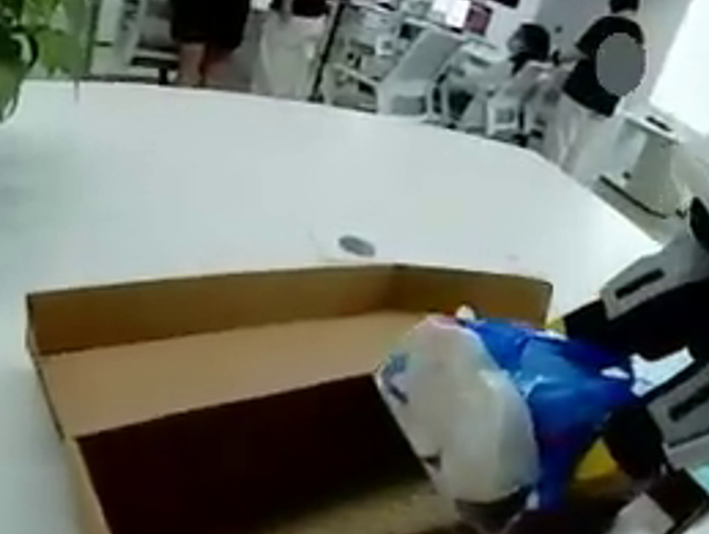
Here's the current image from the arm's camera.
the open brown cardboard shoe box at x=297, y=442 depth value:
1 foot.
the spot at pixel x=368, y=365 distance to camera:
1 foot.
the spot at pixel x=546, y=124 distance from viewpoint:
13 feet.
